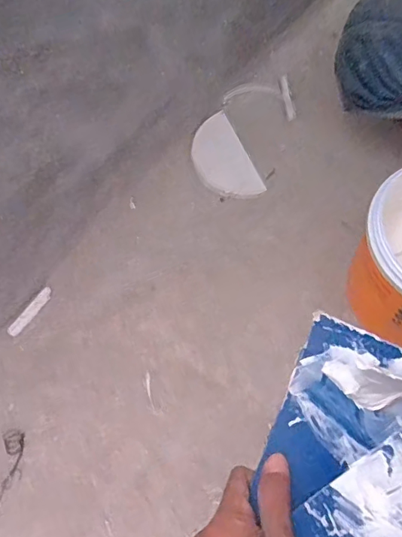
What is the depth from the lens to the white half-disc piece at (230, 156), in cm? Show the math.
Edge pixels: (210, 116), (255, 196)
True size across the line of sight ≈ 12.4 cm
Size in pixels = √((255 - 210)² + (196 - 116)²) = 92 px
Focal length ≈ 470 px
Depth = focal length · true size / size in pixels = 470 · 12.4 / 92 = 63.3 cm
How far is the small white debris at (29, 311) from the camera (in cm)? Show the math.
Edge pixels: (51, 289), (9, 335)
True size across the line of sight ≈ 7.4 cm
Size in pixels = √((51 - 9)² + (335 - 289)²) = 62 px
Depth = focal length · true size / size in pixels = 470 · 7.4 / 62 = 56.1 cm
